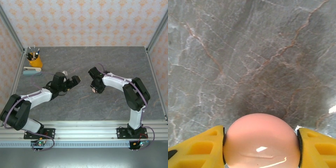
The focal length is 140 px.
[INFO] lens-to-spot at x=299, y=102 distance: 0.094 m
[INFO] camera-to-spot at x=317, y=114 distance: 0.093 m
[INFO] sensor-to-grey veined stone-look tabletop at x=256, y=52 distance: 0.092 m
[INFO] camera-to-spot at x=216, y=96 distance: 0.113 m
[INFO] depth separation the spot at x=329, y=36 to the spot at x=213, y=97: 0.039 m
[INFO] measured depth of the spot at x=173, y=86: 0.123 m
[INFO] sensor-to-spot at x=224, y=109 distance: 0.115 m
